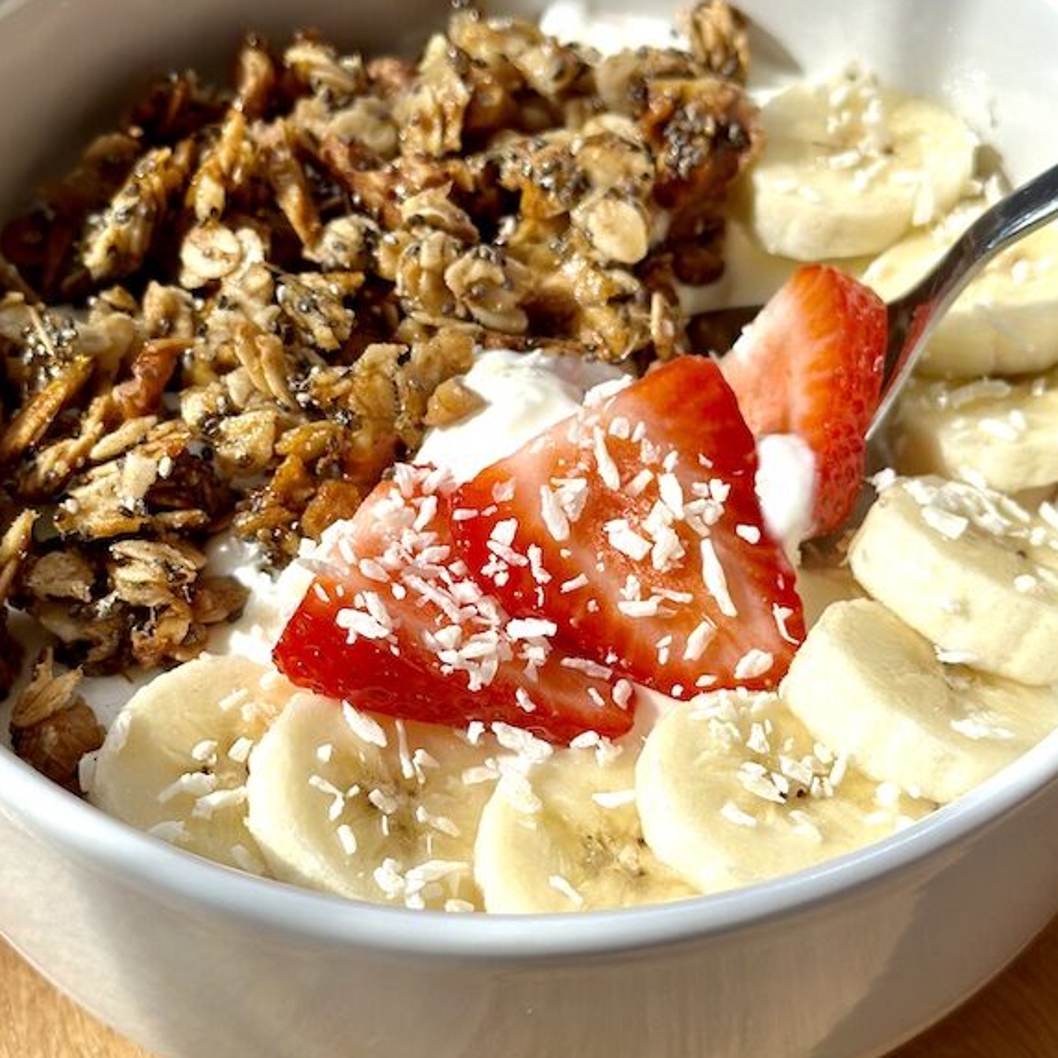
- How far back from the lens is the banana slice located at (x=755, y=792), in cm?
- 28.5 cm
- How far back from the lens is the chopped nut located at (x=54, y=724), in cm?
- 29.7 cm
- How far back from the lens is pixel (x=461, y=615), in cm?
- 29.7 cm
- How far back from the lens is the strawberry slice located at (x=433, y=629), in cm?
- 29.7 cm
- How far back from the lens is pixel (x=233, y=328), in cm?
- 32.0 cm
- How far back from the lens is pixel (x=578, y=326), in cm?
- 32.9 cm
